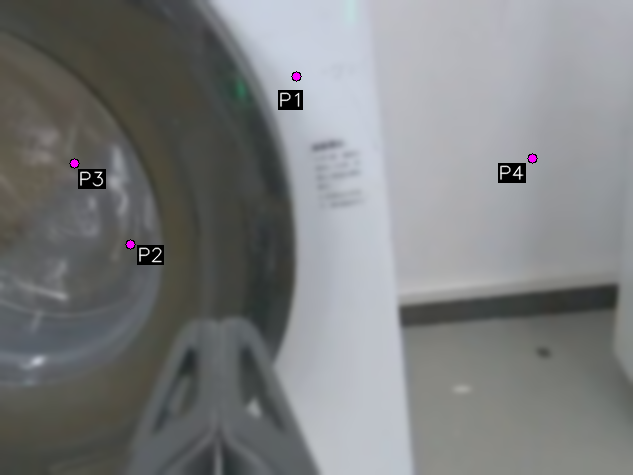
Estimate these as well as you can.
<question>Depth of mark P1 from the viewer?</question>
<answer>39.4 centimeters</answer>
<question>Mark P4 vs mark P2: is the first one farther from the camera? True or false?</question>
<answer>true</answer>
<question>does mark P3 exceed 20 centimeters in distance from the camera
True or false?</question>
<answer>true</answer>
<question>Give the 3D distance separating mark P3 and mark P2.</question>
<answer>7.9 centimeters</answer>
